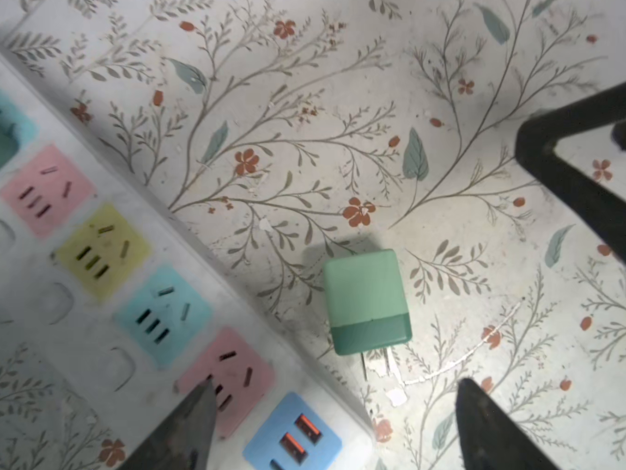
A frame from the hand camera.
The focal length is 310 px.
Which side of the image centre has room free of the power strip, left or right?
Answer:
right
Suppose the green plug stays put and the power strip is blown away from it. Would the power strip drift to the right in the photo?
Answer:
no
